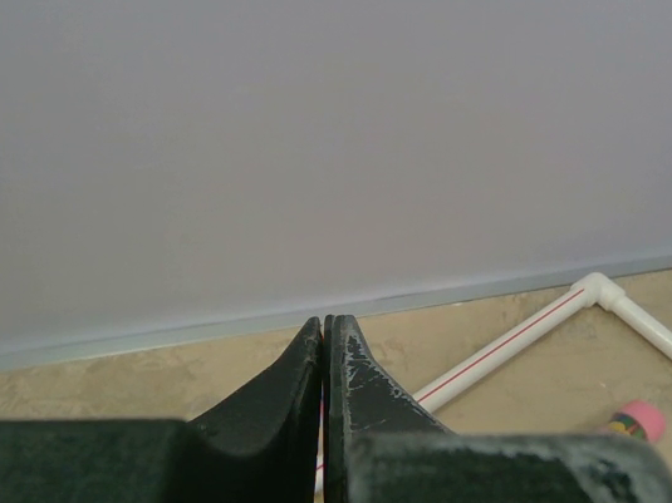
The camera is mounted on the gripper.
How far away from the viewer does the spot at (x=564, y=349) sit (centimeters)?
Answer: Depth: 61.0cm.
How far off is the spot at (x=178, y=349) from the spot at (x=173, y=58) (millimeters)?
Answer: 315mm or so.
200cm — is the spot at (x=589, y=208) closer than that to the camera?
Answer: Yes.
